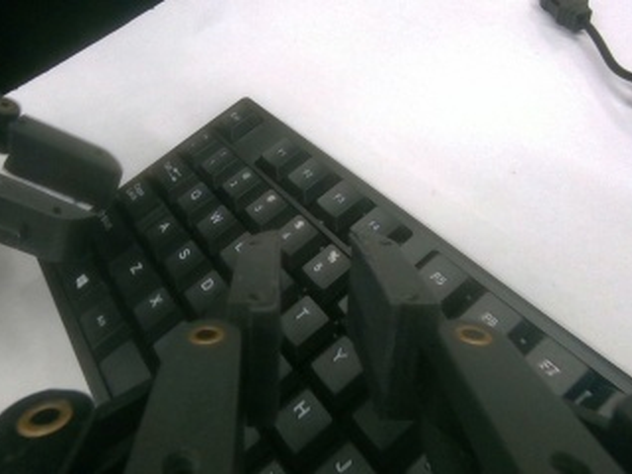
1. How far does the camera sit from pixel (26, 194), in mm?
129 mm
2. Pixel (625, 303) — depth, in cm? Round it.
15 cm
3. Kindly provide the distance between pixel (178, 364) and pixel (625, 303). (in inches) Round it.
6 in
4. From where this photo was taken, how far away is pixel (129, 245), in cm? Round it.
17 cm
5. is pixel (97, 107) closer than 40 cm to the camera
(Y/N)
Y
